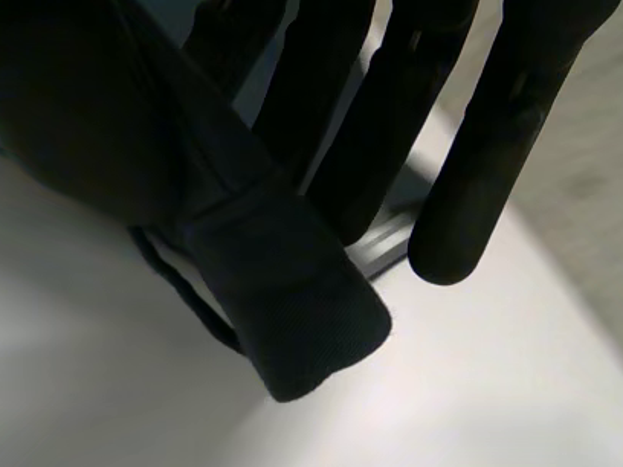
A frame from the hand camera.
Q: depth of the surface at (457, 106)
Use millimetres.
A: Around 679 mm
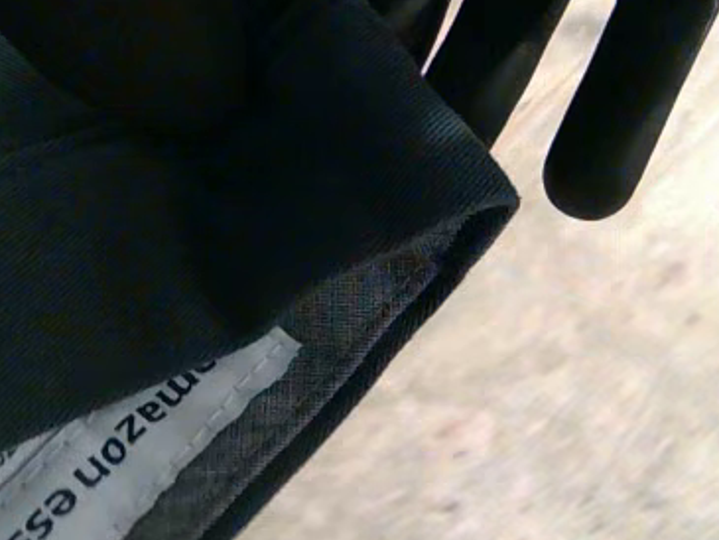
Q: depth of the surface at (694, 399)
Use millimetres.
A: Around 658 mm
